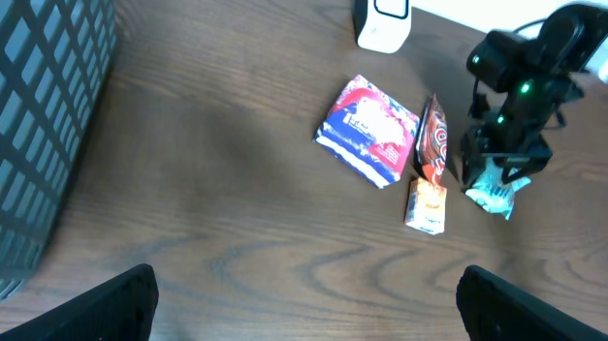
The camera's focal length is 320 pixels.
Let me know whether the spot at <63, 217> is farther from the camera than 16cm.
Yes.
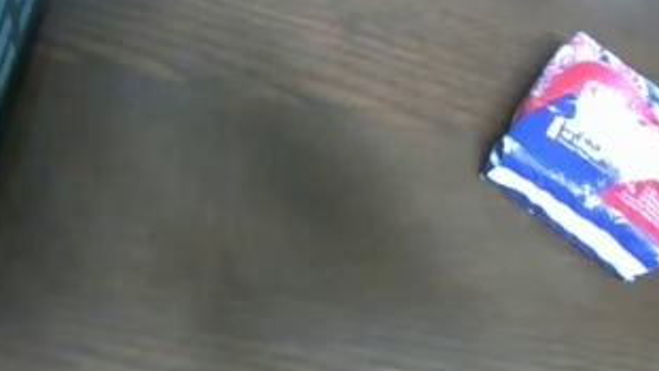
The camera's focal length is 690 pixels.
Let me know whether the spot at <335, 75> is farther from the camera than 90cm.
No.
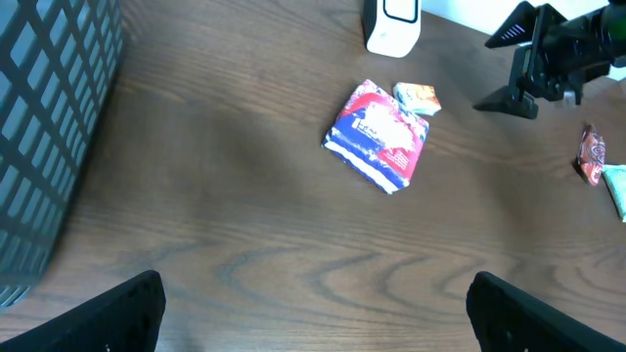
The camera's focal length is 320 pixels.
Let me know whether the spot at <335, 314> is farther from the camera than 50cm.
No.
